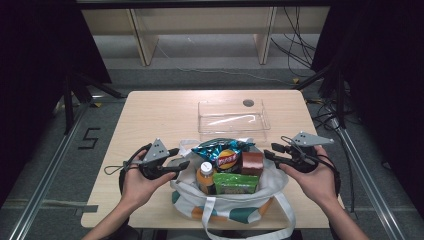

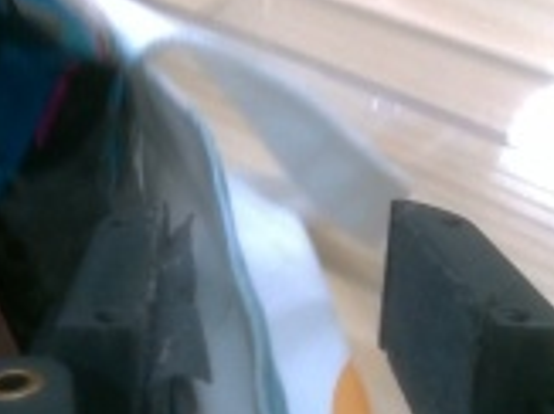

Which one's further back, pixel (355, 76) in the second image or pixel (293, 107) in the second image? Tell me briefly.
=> The more distant is pixel (355, 76) in the second image.
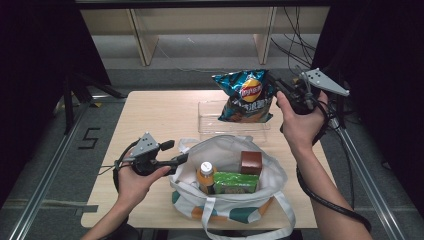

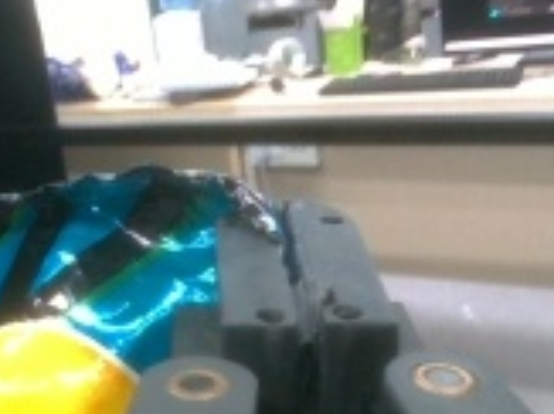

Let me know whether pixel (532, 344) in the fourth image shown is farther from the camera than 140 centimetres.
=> Yes.
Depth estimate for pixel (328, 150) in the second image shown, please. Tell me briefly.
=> Pixel (328, 150) in the second image shown sits about 19.2 centimetres away.
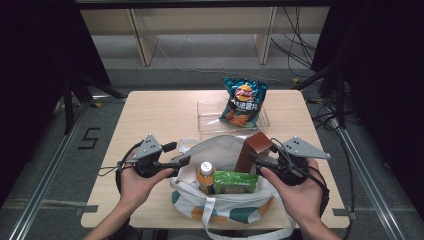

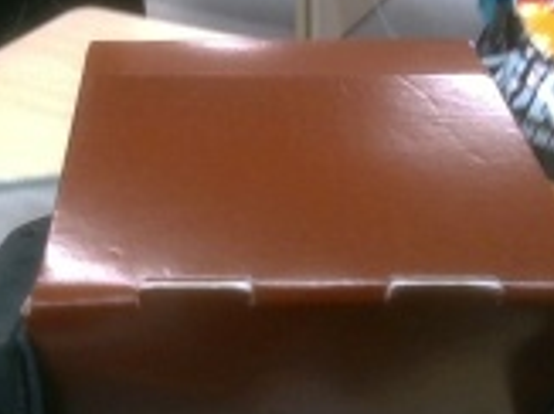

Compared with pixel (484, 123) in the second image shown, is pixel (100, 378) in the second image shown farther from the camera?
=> No.
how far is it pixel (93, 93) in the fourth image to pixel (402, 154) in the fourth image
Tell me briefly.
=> It's about 88.4 centimetres.
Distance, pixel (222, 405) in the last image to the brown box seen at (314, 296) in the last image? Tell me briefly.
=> They're about 1.7 centimetres apart.
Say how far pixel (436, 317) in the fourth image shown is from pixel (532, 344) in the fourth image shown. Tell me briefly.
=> I'd say 28.5 centimetres.
